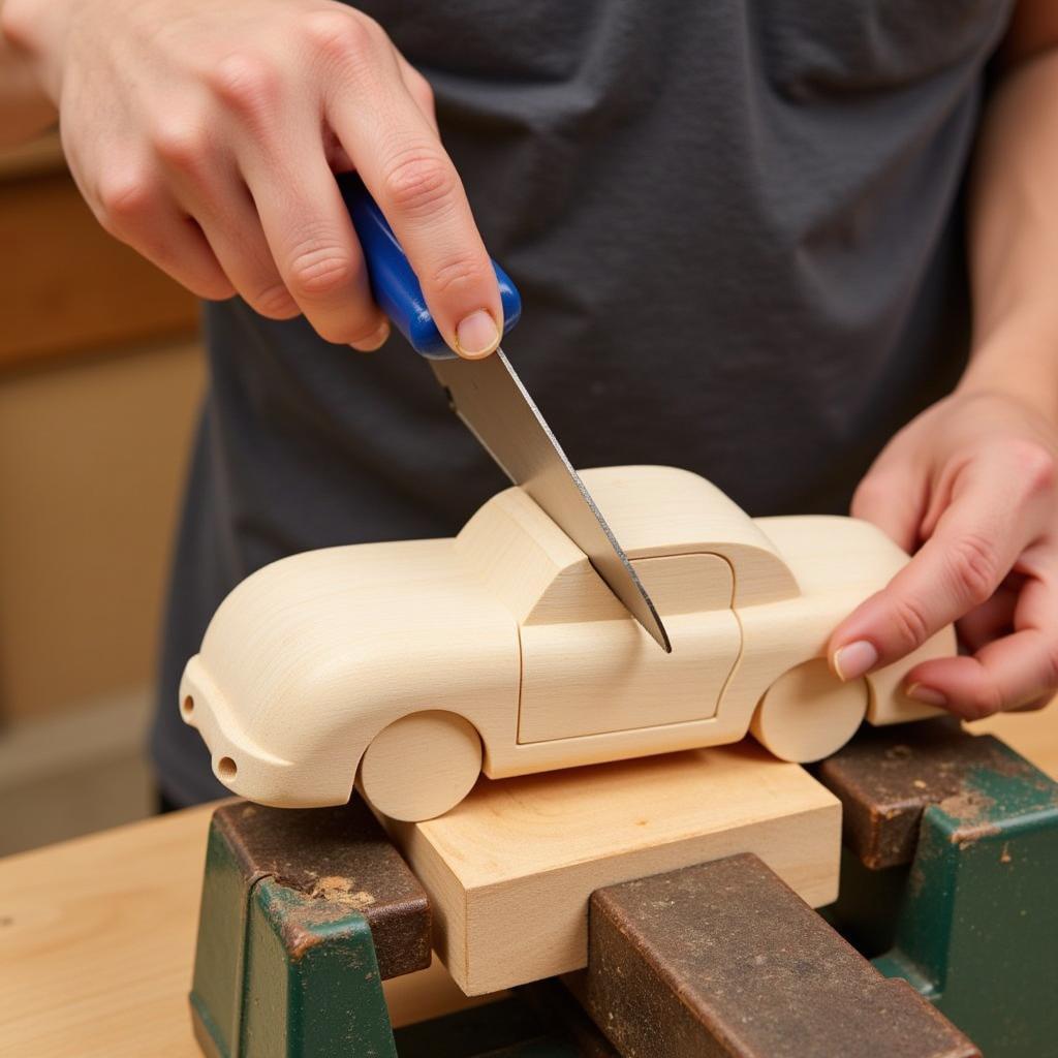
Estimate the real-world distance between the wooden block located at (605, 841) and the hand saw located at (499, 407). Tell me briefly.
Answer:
Somewhere around 126 mm.
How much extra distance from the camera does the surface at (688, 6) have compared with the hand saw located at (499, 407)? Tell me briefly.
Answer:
Just about 108 mm.
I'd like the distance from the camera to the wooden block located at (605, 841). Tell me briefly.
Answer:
Maybe 570 mm.
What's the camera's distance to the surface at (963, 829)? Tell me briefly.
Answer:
It's about 587 mm away.
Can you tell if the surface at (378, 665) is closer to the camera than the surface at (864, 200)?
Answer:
yes
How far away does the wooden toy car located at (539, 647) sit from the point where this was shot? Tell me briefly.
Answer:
Approximately 569 mm.
